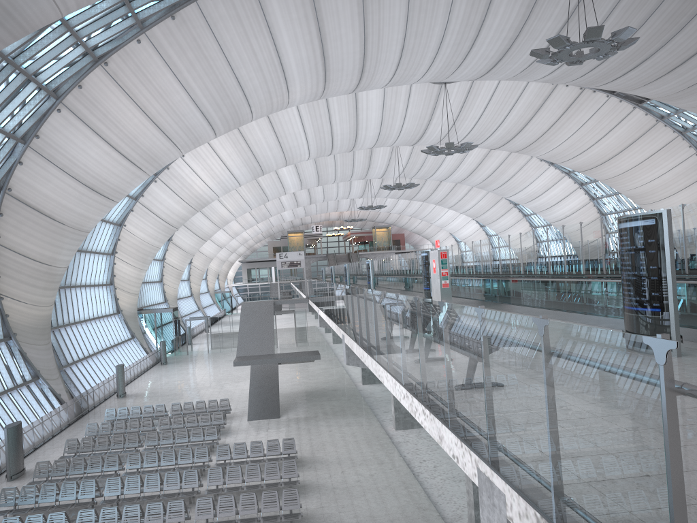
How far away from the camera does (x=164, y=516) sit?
1544 centimetres

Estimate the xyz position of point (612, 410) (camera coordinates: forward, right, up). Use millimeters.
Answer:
(2446, 1069, -603)

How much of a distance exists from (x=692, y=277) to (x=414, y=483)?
401 inches

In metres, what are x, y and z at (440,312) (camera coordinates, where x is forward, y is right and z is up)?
(5.04, 0.77, -0.43)

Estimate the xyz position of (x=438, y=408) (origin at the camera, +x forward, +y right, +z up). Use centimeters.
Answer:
(534, 79, -130)

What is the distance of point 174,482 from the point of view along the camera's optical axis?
680 inches

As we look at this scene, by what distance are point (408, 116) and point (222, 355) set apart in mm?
24406

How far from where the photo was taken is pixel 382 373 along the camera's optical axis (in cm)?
851

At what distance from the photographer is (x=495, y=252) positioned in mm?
21406

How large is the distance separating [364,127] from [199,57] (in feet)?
73.7

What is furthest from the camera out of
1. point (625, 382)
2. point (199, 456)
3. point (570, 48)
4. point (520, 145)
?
point (520, 145)

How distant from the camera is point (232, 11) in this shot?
24.4 m

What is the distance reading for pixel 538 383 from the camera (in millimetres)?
3149

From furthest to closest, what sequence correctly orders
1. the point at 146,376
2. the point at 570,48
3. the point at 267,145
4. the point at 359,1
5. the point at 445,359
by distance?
the point at 267,145
the point at 146,376
the point at 359,1
the point at 570,48
the point at 445,359

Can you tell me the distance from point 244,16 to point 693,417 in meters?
23.9

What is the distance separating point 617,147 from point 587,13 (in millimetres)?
23019

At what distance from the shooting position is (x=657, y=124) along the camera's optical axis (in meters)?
46.1

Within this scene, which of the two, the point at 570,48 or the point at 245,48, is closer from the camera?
the point at 570,48

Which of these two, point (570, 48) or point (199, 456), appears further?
point (570, 48)

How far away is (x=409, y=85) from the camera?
1694 inches

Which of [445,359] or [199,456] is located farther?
[199,456]

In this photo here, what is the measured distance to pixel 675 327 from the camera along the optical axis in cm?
765

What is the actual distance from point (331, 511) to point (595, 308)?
884cm
